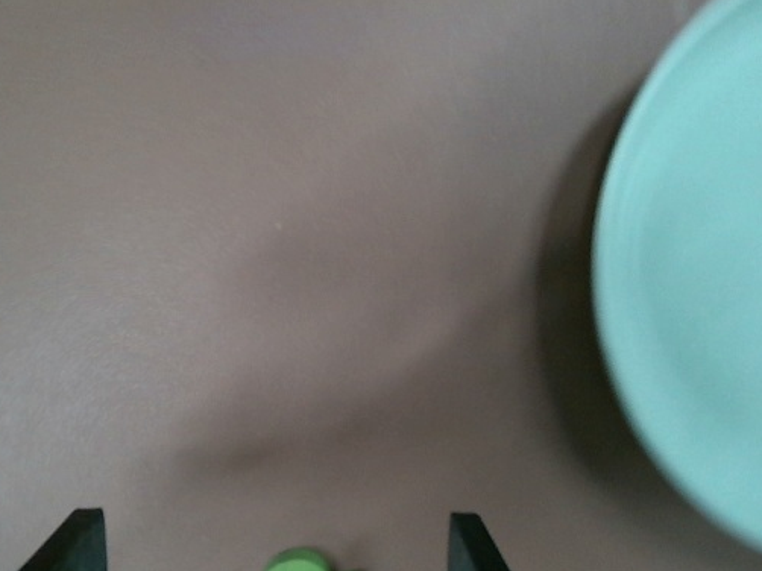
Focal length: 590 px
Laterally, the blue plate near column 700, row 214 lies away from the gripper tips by 5.5 in right.
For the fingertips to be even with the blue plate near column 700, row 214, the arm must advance 1.7 in.
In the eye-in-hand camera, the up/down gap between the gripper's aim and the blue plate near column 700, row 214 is 3.5 in up.
